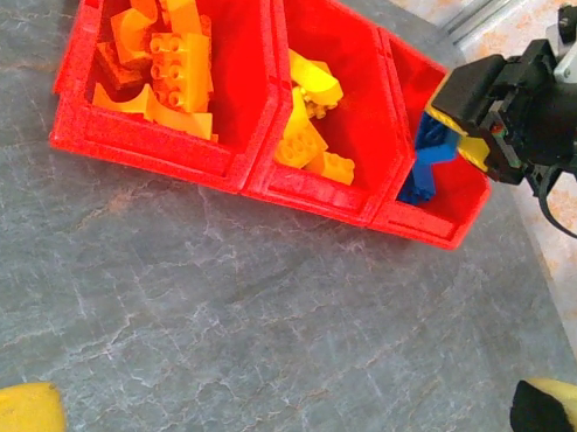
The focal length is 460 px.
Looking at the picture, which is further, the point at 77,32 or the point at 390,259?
the point at 390,259

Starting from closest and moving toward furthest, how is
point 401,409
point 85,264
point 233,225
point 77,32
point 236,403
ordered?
point 77,32 → point 85,264 → point 236,403 → point 233,225 → point 401,409

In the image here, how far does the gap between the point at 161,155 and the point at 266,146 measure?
6.7 cm

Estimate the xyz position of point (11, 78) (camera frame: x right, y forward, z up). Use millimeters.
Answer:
(-168, 275, 83)

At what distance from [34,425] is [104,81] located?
267 mm

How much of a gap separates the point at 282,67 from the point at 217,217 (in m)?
0.112

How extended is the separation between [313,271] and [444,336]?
0.161 m

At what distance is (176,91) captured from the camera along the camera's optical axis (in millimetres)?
290

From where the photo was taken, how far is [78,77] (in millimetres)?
235

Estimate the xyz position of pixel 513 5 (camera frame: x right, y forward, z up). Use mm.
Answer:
(347, 724, 325)

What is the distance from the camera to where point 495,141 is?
0.328 metres

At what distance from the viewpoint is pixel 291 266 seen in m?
0.350

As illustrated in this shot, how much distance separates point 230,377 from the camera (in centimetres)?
28.4

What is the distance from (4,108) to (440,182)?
1.243 ft

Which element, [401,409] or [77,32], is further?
[401,409]

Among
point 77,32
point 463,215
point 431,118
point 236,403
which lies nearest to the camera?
point 77,32

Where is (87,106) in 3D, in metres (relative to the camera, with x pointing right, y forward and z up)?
(-0.107, 0.244, 0.058)

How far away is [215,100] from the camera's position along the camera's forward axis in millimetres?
342

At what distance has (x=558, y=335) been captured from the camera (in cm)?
57.3

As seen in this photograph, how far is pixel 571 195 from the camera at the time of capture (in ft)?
2.127

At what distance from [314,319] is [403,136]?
159mm

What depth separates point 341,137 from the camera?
0.414m

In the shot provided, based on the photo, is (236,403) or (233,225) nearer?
(236,403)
